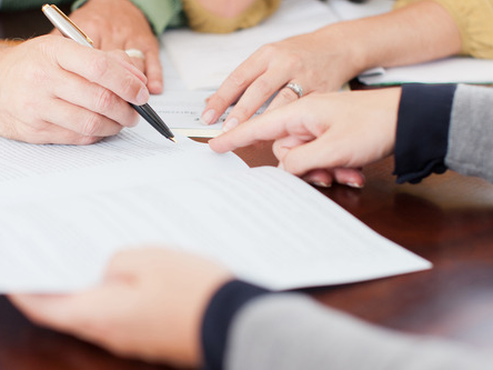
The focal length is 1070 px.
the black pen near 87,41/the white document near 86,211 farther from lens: The black pen
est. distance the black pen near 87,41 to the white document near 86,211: 7 inches
